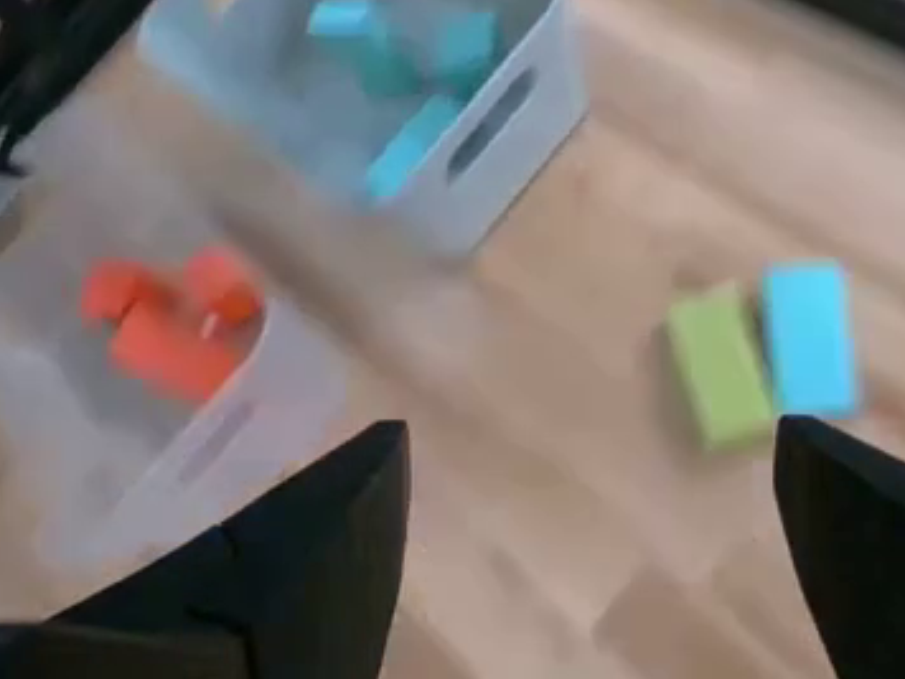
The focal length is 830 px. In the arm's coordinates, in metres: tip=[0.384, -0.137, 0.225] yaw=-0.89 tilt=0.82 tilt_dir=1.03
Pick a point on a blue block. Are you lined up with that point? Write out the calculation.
Blue block: pixel (809, 359)
Spot straight below the gripper: (768, 585)
Gap right in the picture: about 0.026 m
Gap up in the picture: about 0.081 m
Picture right, in the arm's axes = (cos(yaw), sin(yaw)) = (cos(-0.89), sin(-0.89)) = (0.629, -0.777)
Picture up, in the arm's axes = (-sin(yaw), cos(yaw)) = (0.777, 0.629)
Move = gap right * picture right + gap up * picture up = 0.026 * (0.629, -0.777) + 0.081 * (0.777, 0.629) = (0.079, 0.031) m
Goal = tip + move = (0.384, -0.137) + (0.079, 0.031) = (0.463, -0.106) m
Length of the move = sqrt(0.079^2 + 0.031^2) = 0.085 m
Lined up (within 0.02 m)? 0.085 >= 0.02, so no
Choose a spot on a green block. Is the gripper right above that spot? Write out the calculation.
Green block: pixel (707, 321)
Spot straight below the gripper: (768, 585)
Gap right in the picture: about -0.011 m
Gap up in the picture: about 0.102 m
Picture right, in the arm's axes = (cos(yaw), sin(yaw)) = (cos(-0.89), sin(-0.89)) = (0.629, -0.777)
Picture up, in the arm's axes = (-sin(yaw), cos(yaw)) = (0.777, 0.629)
Move = gap right * picture right + gap up * picture up = -0.011 * (0.629, -0.777) + 0.102 * (0.777, 0.629) = (0.072, 0.073) m
Goal = tip + move = (0.384, -0.137) + (0.072, 0.073) = (0.456, -0.064) m
Length of the move = sqrt(0.072^2 + 0.073^2) = 0.103 m
Lined up (within 0.02 m)? 0.103 >= 0.02, so no
